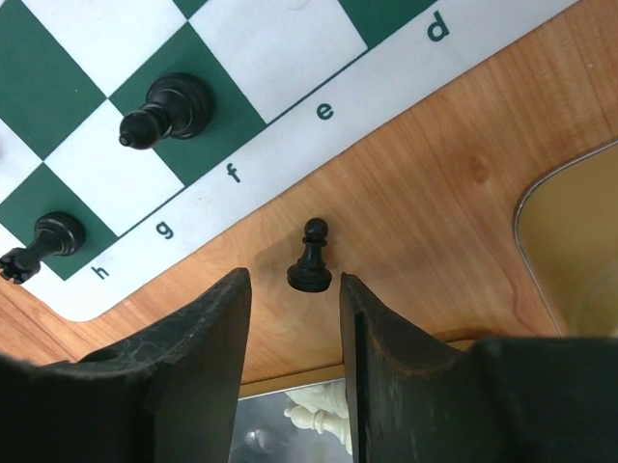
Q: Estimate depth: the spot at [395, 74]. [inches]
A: 4.6 in
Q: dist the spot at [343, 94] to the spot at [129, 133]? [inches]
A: 2.4 in
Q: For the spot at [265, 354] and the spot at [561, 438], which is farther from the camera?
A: the spot at [265, 354]
